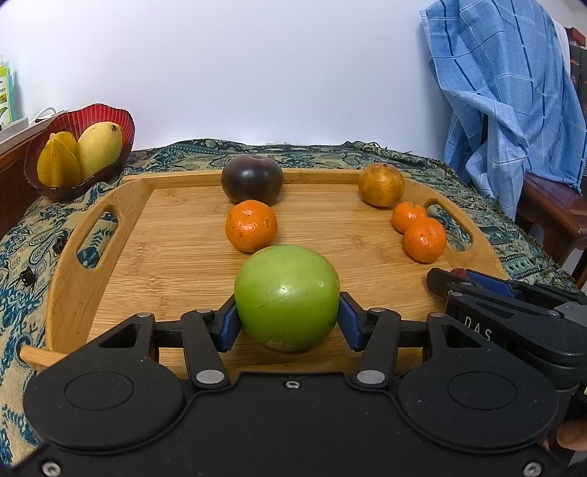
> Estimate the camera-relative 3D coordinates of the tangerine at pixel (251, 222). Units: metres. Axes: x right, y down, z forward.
(-0.030, -0.006, 0.206)
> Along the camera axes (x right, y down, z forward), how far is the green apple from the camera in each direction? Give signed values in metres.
(-0.002, 0.024, 0.117)
